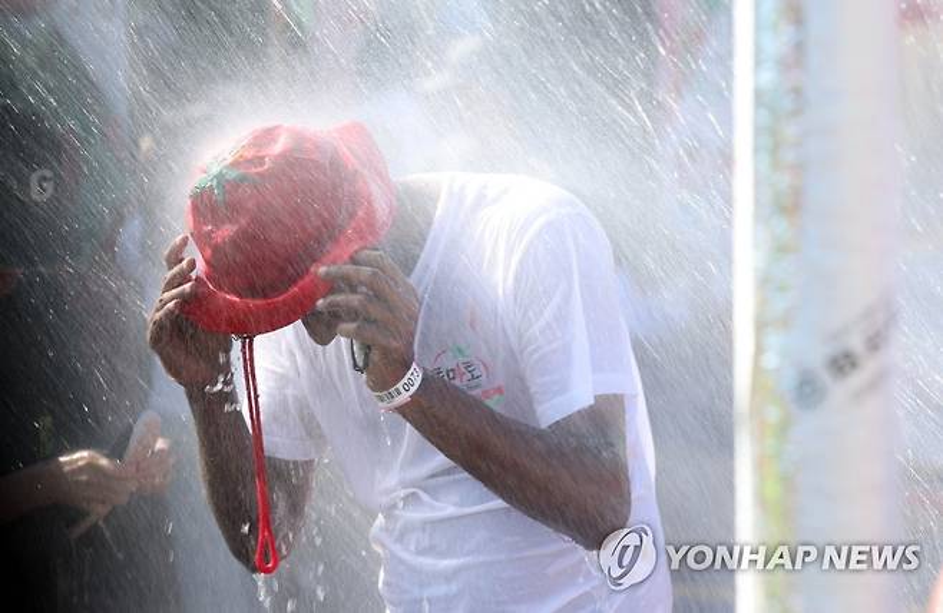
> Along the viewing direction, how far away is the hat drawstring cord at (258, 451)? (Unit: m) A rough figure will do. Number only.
2.3
